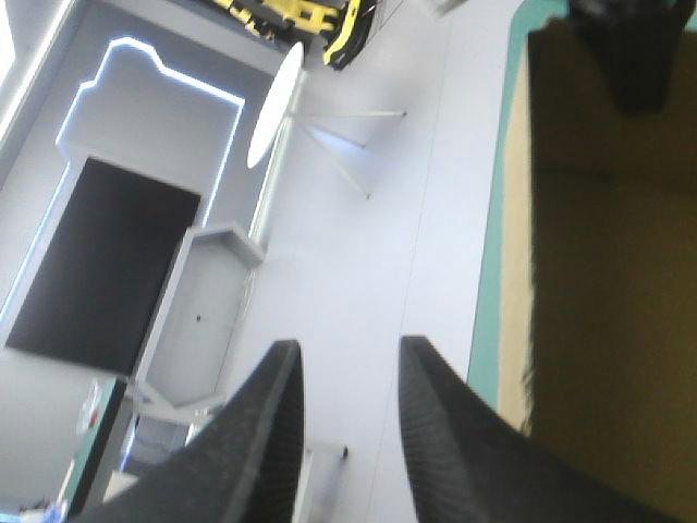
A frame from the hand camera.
Input: Range to point x=347, y=397 (m)? Return JSON.
Output: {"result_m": 2.80}
Input: Compute the norm of the vector from point x=82, y=484 to point x=136, y=271. I need it in m. Return JSON.
Output: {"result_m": 3.59}
Input: So how far away from us is point x=132, y=141 in this picture (m)? Return JSON.
Output: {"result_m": 5.88}
Input: Tell me how far it is between point x=195, y=158 and point x=347, y=397. I need it in m. Return JSON.
Output: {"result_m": 4.01}
Input: What's the straight distance from point x=90, y=319 over to point x=132, y=141 (m)? Return JSON.
Output: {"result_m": 1.95}
Input: Range to point x=136, y=271 (m)? Return JSON.
Output: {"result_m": 5.47}
Input: distance from camera to point x=90, y=319 (m)? Return JSON.
Output: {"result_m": 5.22}
Input: Guess how far point x=82, y=484 is from the lens. I need it in m. Return JSON.
Output: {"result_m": 2.10}
